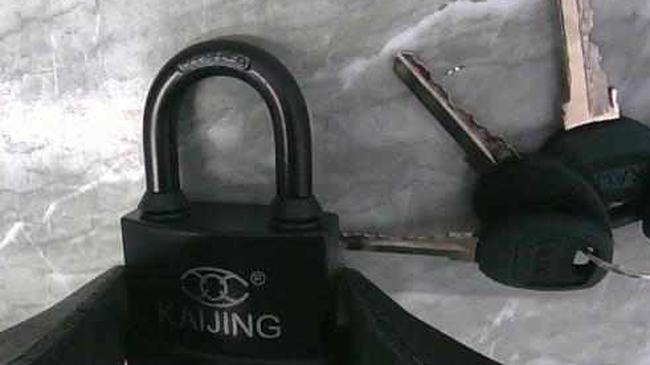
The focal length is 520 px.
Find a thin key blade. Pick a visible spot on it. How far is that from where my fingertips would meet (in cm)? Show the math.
Where the fingertips would meet: at (234, 277), depth ≈ 14.9 cm
Thin key blade: at (486, 150), depth ≈ 12.2 cm
Forward = object depth - fingertip depth = 12.2 - 14.9 = -2.7 cm
Right of the fingertips ≈ 6.0 cm
Down from the fingertips ≈ -3.3 cm
Total distance = sqrt(forward^2 + right^2 + down^2) = sqrt((-2.7)^2 + 6.0^2 + (-3.3)^2) = 7.4 cm
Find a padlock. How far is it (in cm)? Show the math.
Location: (236, 335)
Opposite edges: (123, 234), (338, 226)
Span in the image = sqrt((338 - 123)^2 + (234 - 226)^2) = 215 px
Physical span ≈ 5.3 cm
Distance = focal length * physical span / span in the image = 520 * 5.3 / 215 = 12.8 cm
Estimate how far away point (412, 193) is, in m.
0.13
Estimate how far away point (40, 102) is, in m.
0.14
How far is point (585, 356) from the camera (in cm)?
15.4
